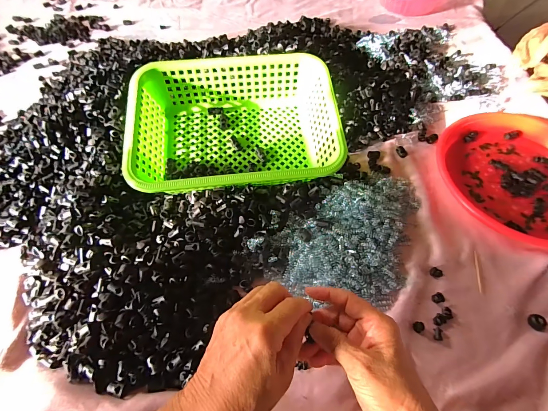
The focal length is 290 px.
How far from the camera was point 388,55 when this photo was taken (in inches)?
23.54

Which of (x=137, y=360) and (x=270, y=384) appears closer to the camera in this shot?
(x=270, y=384)

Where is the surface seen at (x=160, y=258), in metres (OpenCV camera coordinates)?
(-0.144, 0.068, 0.363)

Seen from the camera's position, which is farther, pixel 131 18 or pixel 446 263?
pixel 131 18

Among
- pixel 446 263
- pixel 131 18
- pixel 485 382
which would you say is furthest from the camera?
pixel 131 18

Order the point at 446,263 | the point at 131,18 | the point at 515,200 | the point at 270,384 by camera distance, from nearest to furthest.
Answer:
the point at 270,384 → the point at 446,263 → the point at 515,200 → the point at 131,18

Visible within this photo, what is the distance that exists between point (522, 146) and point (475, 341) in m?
0.366

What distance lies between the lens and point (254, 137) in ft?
1.599

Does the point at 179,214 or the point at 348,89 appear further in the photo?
the point at 348,89

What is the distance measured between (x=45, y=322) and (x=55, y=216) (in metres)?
0.139

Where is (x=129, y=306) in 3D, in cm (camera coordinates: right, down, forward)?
(-17.1, 11.9, 34.0)

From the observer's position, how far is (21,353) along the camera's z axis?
1.131 feet

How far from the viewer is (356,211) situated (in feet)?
1.346

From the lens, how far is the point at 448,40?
0.680 metres

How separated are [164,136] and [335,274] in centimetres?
34.8

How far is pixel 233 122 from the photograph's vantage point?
49.8 centimetres

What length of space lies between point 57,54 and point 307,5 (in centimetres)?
63.9

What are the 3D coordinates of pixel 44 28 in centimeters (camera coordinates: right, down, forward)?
(-57.8, -44.7, 72.2)

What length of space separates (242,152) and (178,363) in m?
0.312

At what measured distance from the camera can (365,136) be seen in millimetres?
516

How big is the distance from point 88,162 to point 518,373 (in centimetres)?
63.5

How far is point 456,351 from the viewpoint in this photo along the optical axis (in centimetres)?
34.2

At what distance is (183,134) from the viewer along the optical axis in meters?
0.487
